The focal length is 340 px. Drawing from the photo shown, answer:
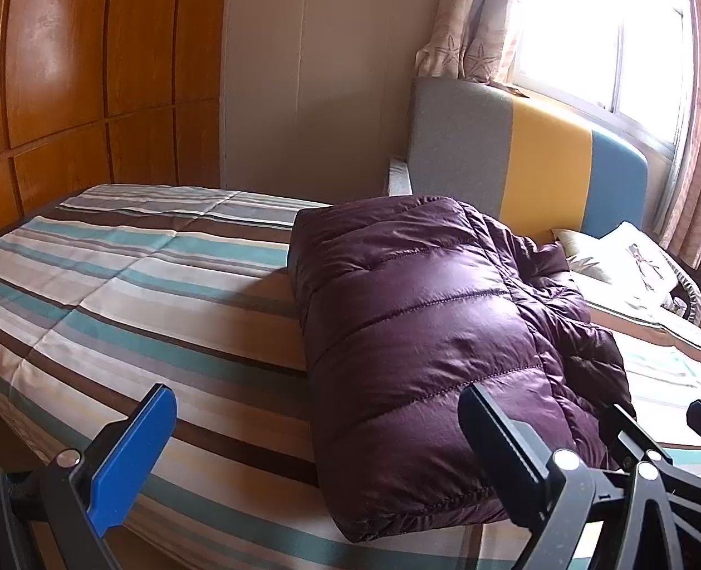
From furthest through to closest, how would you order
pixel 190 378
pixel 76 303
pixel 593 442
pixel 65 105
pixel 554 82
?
pixel 554 82
pixel 65 105
pixel 76 303
pixel 190 378
pixel 593 442

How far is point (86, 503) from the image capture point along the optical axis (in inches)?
1.92

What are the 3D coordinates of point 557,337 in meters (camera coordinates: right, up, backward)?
(0.139, -0.033, -0.199)

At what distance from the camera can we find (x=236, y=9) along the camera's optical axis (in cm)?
116.6

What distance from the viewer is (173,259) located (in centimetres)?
40.9

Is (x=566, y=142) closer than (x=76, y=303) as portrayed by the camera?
No

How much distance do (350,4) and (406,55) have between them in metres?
0.34

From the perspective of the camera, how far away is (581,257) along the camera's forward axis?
2.637 ft

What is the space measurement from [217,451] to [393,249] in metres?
0.20

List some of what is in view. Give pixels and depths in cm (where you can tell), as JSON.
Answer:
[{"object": "wooden wardrobe", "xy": [9, 87]}, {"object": "striped bed", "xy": [137, 298], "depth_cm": 33.2}]

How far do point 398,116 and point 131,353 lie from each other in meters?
1.39

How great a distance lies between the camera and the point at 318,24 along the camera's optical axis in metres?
1.18

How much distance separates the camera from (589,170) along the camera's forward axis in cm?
103.3

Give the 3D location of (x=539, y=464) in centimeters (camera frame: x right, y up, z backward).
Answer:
(4.9, -4.4, -6.9)

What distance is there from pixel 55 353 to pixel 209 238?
27.2cm

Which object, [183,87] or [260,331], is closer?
[260,331]

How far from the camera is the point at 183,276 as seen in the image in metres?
0.38

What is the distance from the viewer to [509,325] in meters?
0.19
